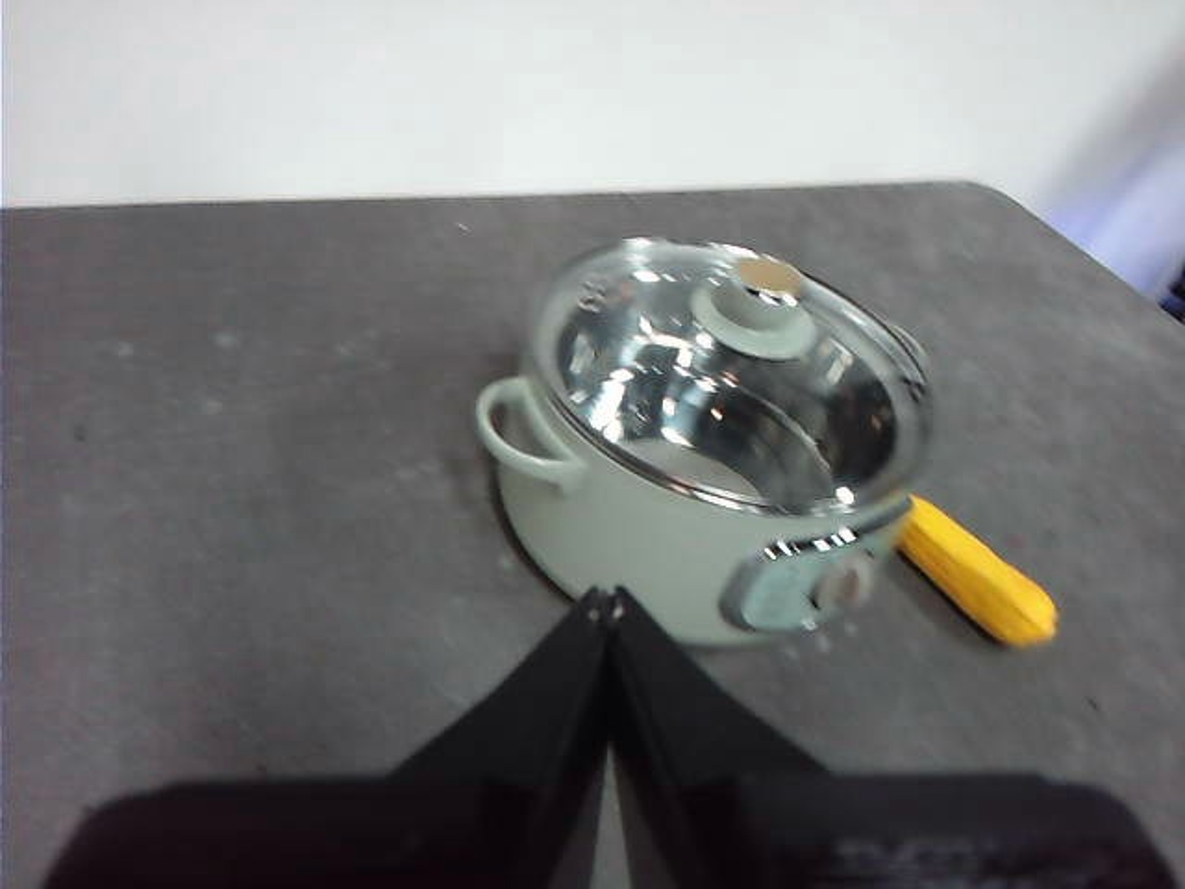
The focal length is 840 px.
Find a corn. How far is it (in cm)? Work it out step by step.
Location: (974, 571)
Edge pixels: (954, 605), (995, 552)
Span in pixels = √((995 − 954)² + (605 − 552)²) = 67 px
Physical span ≈ 4.3 cm
Distance = focal length × physical span ÷ span in pixels = 840 × 4.3 ÷ 67 = 53.9 cm
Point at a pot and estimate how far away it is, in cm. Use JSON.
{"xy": [715, 463], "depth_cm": 59.9}
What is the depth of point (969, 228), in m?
0.999
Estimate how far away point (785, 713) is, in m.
0.478
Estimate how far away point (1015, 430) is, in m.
0.718
